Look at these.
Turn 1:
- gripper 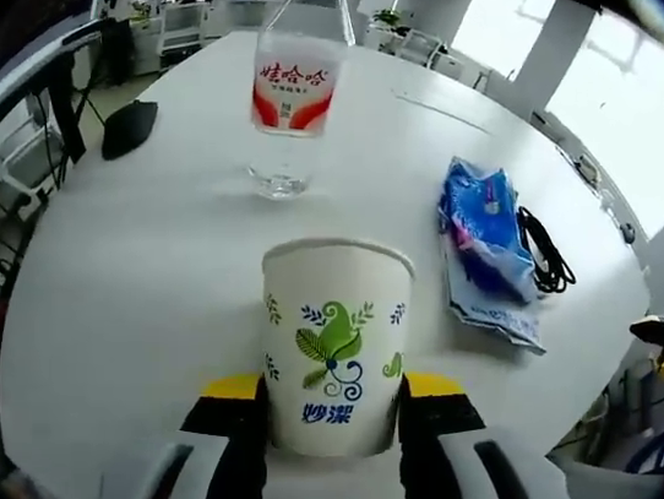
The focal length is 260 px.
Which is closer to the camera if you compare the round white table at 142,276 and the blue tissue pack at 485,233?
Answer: The nearer one is the round white table.
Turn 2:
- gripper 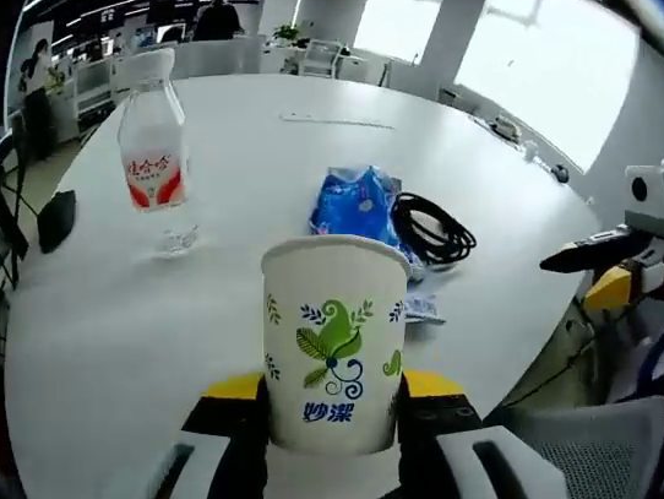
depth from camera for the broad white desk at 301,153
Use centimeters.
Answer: The camera is 38.3 cm from the broad white desk at 301,153.
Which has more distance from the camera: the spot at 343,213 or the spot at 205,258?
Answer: The spot at 343,213 is deeper.
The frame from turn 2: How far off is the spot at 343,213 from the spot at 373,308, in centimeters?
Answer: Around 18.0 cm, point to point.
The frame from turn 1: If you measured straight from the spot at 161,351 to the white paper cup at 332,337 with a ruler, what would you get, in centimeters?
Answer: Estimated: 9.9 cm.
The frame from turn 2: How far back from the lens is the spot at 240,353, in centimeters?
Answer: Close to 16.6 cm.
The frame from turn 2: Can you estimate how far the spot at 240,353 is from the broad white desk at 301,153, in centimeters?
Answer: Estimated: 31.1 cm.
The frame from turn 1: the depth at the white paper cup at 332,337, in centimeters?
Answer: 8.5 cm, roughly.
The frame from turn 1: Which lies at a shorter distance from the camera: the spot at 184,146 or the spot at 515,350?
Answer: The nearer one is the spot at 515,350.
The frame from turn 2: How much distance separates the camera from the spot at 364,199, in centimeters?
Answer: I'd estimate 27.5 cm.
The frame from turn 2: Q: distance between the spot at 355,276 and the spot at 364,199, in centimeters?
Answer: About 19.6 cm.
